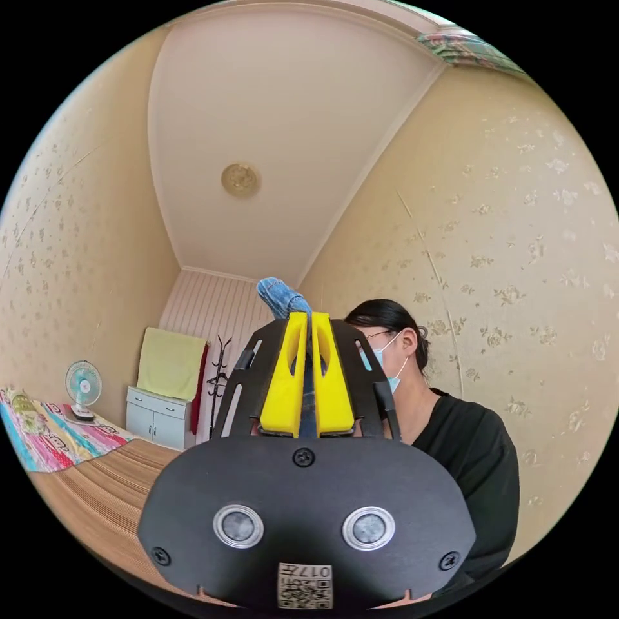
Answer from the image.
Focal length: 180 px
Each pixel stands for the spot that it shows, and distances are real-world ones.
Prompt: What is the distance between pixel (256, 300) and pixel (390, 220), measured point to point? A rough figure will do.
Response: Approx. 2.9 m

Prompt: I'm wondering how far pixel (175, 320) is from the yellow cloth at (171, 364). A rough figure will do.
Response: Approx. 0.9 m

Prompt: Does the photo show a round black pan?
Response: No

